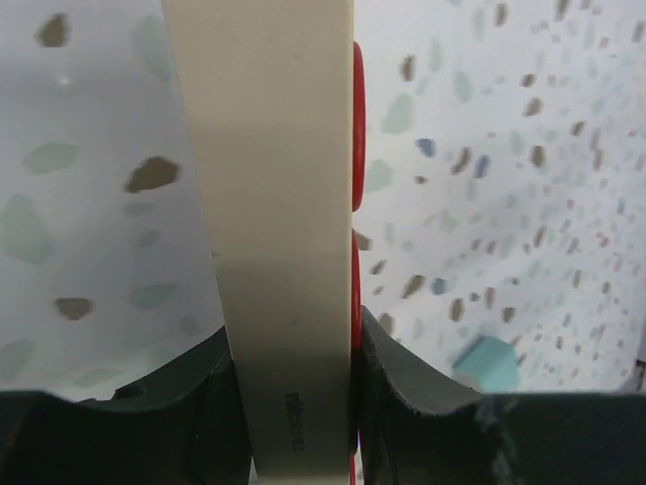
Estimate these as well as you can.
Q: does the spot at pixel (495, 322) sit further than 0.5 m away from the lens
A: no
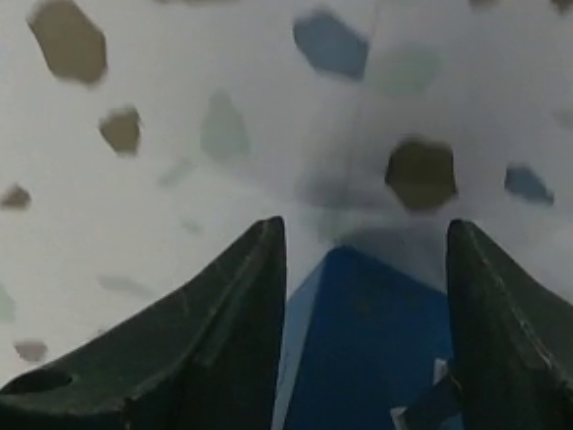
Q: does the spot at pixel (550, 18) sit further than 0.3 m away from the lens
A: no
